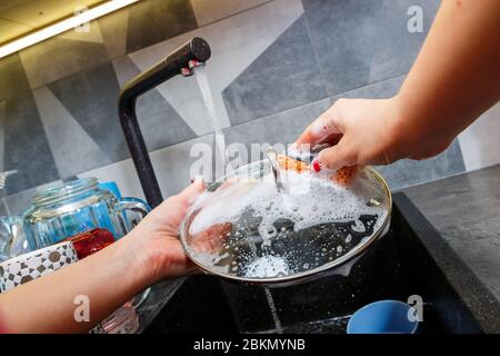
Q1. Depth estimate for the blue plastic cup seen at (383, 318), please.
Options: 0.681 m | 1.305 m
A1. 0.681 m

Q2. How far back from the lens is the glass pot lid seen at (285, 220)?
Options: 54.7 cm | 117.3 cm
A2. 54.7 cm

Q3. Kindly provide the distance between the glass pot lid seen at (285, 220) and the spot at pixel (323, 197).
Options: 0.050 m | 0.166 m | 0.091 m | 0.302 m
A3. 0.050 m

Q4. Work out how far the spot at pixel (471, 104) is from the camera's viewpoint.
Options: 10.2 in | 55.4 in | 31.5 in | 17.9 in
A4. 17.9 in

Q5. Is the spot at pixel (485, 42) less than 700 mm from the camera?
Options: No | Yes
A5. Yes

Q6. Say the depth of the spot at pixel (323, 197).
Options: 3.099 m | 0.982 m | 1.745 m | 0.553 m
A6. 0.553 m

